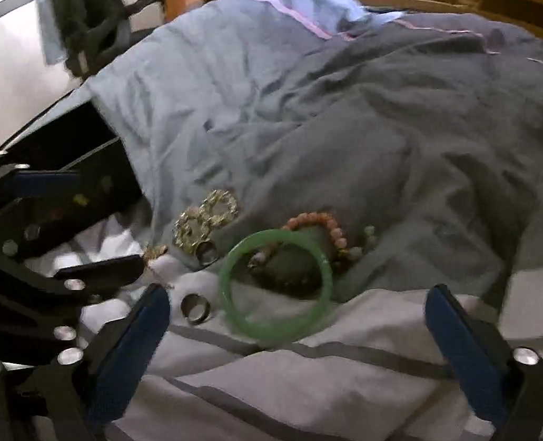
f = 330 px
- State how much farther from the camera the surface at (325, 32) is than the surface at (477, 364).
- The surface at (325, 32) is 44.8 cm farther back.
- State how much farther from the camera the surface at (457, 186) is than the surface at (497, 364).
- The surface at (457, 186) is 14.7 cm farther back.
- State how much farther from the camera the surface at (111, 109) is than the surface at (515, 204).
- The surface at (111, 109) is 16.2 cm farther back.
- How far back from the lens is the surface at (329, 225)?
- Around 23.0 cm.
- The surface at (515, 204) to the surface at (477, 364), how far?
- I'd say 19.6 cm.
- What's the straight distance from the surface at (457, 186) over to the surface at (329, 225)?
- 9.9 cm or so.
